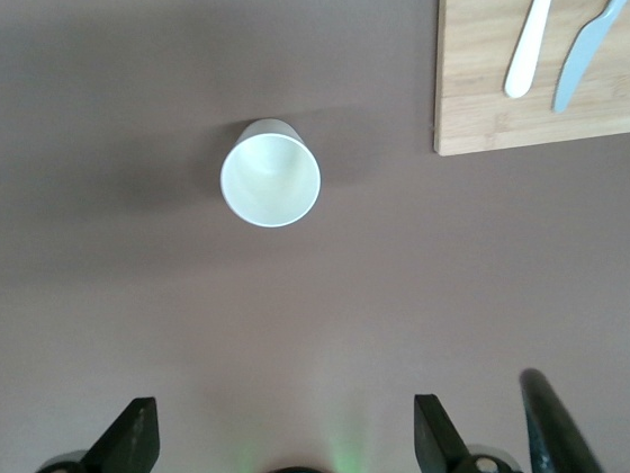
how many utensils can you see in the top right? There are two utensils.
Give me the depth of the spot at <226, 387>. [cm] 55.1 cm
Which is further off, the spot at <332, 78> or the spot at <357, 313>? the spot at <357, 313>
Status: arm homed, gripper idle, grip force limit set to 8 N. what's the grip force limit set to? The grip force limit is set to 8 N.
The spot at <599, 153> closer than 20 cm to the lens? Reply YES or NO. NO
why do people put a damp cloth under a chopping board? It stops the board from sliding around while they cut.
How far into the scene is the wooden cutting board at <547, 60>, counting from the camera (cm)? 37.4 cm
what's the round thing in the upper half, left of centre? It's a white cup.
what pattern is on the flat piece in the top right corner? Light wood grain
